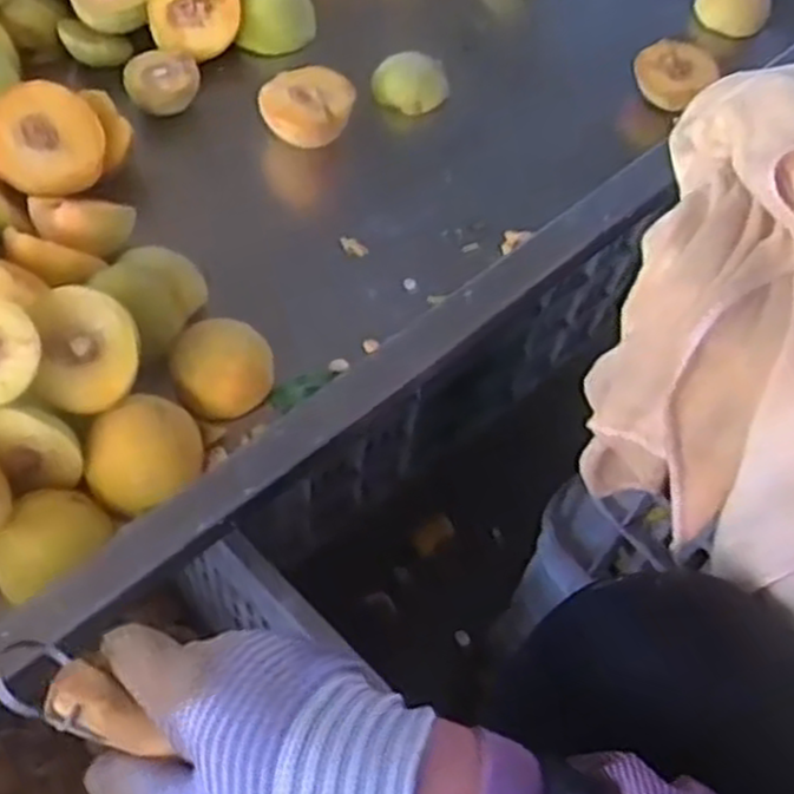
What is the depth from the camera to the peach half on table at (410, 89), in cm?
65.0
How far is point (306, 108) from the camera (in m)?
0.608
